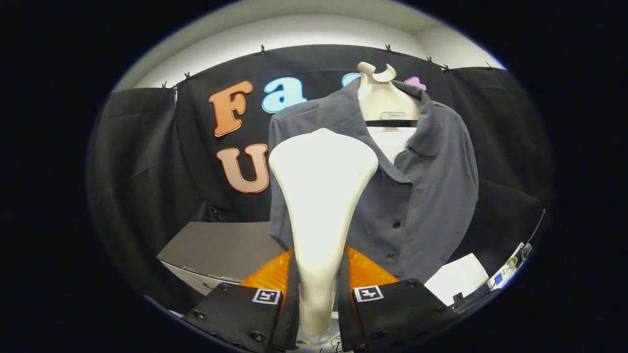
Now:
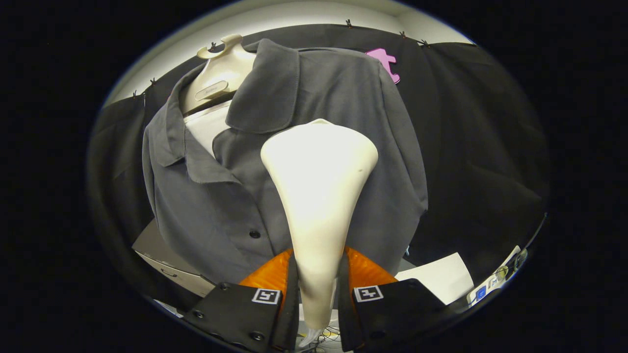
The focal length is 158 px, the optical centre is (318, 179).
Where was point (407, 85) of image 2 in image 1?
hidden
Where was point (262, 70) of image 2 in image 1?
[428, 121]
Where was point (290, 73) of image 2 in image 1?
[436, 127]
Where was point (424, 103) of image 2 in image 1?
hidden
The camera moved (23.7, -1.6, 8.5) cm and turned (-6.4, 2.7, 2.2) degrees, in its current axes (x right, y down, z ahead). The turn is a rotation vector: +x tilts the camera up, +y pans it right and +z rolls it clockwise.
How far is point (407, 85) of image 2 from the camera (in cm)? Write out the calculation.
In image 1: hidden, so can't triangulate
Depth by eye ≈ 68.3 cm
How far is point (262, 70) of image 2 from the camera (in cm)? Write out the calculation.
In image 1: (428, 121)
Lens distortion: too large to triangulate
Depth by eye ≈ 11.6 cm
